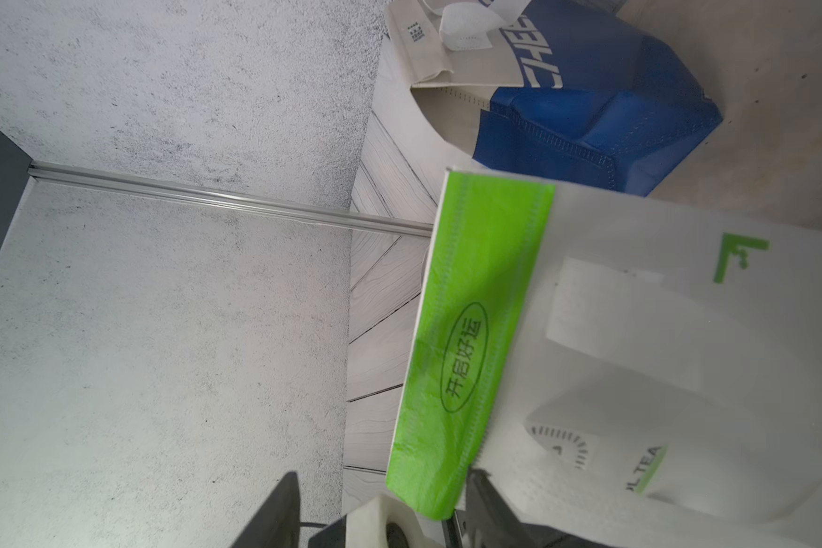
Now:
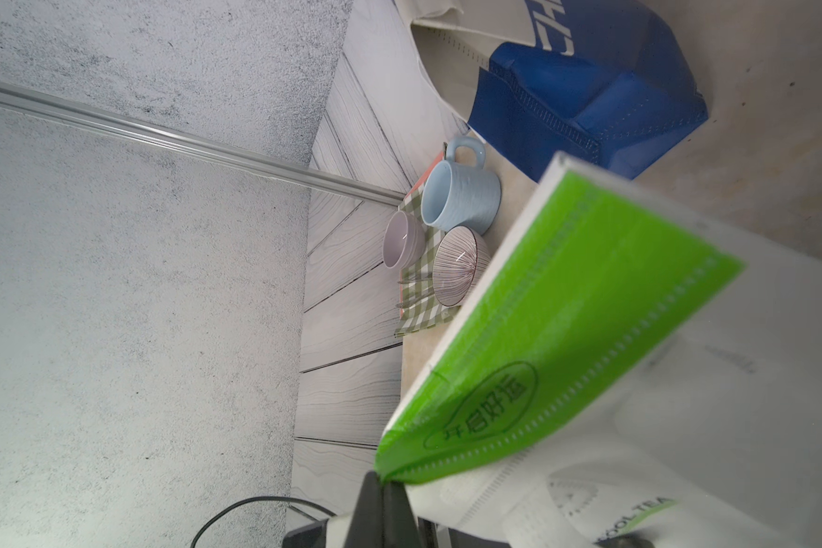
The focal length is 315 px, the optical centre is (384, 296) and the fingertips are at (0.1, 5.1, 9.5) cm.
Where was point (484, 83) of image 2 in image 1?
[486, 122]
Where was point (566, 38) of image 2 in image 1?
[554, 74]
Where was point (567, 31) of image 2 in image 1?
[555, 68]
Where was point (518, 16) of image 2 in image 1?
[507, 64]
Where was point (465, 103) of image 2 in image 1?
[468, 142]
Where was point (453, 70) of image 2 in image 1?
[456, 116]
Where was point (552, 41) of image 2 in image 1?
[540, 79]
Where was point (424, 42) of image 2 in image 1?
[426, 99]
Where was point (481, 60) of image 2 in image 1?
[482, 103]
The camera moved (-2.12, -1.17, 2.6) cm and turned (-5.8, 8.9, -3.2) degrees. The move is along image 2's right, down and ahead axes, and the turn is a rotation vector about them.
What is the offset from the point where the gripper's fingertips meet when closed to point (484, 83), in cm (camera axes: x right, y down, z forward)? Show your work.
Same point in image 1: (486, 122)
Lens distortion: small
Corrected for the turn = (486, 122) rotated by (5.8, -8.9, 3.2) degrees = (449, 91)
Parallax in x = 449 − 484 = -35 px
Pixels from centre = 449 − 384 = 65 px
Depth = (focal length × move right − pixels from centre × move ahead) / parallax = (315 × (-2.12) − 65 × 2.6) / (-35) = (-667.8 − 169) / (-35) = -836.8 / (-35) = 23.9 cm
Right of the camera ≈ 7.6 cm
Down from the camera ≈ -15.1 cm
Offset = (right, down, depth) − fingertips = (7.6, -15.1, 23.9) − (0.1, 5.1, 9.5) = (7.5, -20.2, 14.4) cm
Is that point where the fingertips would close? no
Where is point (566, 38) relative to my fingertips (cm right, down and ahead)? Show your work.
Same point in image 1: (554, 74)
Lens distortion: small
Corrected for the turn = (554, 74) rotated by (5.8, -8.9, 3.2) degrees = (518, 50)
Parallax in x = 518 − 566 = -48 px
Pixels from centre = 518 − 384 = 134 px
Depth = (focal length × move right − pixels from centre × move ahead) / parallax = (315 × (-2.12) − 134 × 2.6) / (-48) = (-667.8 − 348.4) / (-48) = -1016.2 / (-48) = 21.2 cm
Right of the camera ≈ 12.2 cm
Down from the camera ≈ -16.2 cm
Offset = (right, down, depth) − fingertips = (12.2, -16.2, 21.2) − (0.1, 5.1, 9.5) = (12.1, -21.3, 11.7) cm
Is that point where the fingertips would close? no
